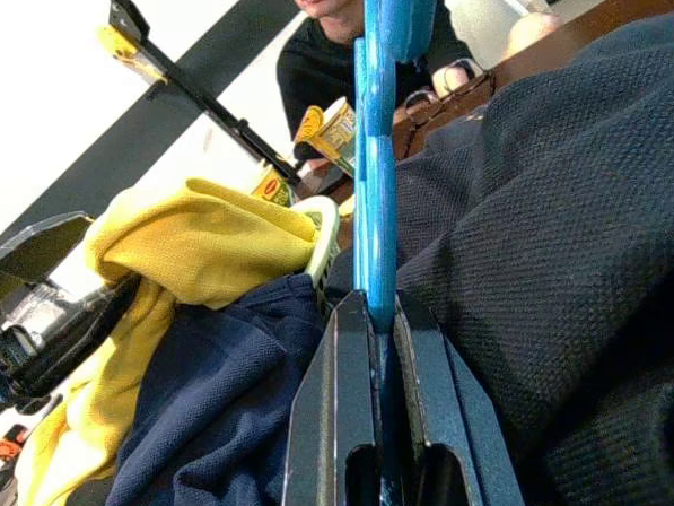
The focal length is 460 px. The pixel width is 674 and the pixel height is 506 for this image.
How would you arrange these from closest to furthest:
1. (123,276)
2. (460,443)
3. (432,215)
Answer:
(460,443) → (432,215) → (123,276)

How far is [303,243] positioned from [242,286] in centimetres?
5.5

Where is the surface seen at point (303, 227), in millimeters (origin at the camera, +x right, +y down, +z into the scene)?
(-23, -17, 312)

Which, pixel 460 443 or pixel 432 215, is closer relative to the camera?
pixel 460 443

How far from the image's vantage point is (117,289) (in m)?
0.249

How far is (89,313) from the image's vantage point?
0.246 metres

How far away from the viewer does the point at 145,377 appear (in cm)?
24.5

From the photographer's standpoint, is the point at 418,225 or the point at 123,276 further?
the point at 123,276

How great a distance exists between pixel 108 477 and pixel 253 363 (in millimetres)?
129

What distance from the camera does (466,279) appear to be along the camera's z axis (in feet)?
0.345

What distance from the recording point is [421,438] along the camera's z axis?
6.7cm

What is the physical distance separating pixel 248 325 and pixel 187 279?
48mm

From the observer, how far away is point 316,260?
0.904 feet

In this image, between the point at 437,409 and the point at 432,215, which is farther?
the point at 432,215

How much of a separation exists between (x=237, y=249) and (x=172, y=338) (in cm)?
6.0

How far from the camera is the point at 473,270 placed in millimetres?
104

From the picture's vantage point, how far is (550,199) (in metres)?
0.092

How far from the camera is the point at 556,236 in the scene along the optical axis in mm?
88

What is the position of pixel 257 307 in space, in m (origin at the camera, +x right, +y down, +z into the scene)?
(-0.040, 0.028, 0.231)

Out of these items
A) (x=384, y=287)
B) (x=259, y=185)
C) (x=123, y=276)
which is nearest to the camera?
(x=384, y=287)

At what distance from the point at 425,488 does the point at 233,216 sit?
0.690ft

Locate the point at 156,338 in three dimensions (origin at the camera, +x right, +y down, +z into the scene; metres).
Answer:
(-0.101, 0.048, 0.257)

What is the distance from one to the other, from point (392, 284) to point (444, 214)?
0.071 metres
